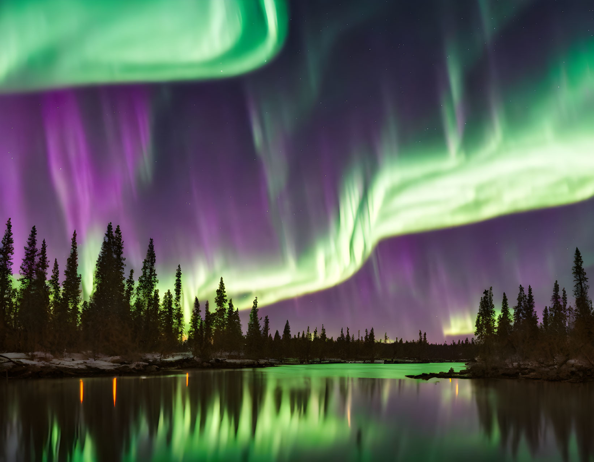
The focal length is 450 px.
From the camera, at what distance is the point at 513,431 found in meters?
24.4

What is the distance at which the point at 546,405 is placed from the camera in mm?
37125

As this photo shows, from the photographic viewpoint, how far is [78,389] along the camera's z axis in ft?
132

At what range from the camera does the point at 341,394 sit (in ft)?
151

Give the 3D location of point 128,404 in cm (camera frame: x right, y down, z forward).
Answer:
(-1160, 1194, 3105)

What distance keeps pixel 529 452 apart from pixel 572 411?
17107mm

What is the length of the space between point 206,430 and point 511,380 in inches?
2734

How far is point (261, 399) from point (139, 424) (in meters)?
17.1

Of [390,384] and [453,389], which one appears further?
[390,384]

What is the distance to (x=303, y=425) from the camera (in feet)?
81.7

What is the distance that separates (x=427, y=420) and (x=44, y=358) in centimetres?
5714

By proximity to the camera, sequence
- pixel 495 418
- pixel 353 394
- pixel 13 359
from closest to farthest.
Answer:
1. pixel 495 418
2. pixel 353 394
3. pixel 13 359

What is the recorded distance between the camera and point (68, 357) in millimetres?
73500

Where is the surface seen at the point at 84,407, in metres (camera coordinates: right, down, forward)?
(-13.45, 11.17, 28.53)

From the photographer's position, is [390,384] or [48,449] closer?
[48,449]

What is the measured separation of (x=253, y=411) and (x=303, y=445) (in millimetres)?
12603

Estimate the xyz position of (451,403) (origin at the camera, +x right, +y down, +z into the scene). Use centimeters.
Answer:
(1348, 1501, 3928)

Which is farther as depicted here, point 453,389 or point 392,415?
point 453,389

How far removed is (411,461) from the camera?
16.8 meters

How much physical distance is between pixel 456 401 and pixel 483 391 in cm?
1456

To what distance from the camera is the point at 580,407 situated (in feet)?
114

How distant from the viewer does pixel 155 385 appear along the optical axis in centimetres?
4856

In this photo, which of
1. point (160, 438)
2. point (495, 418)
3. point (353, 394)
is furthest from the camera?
point (353, 394)
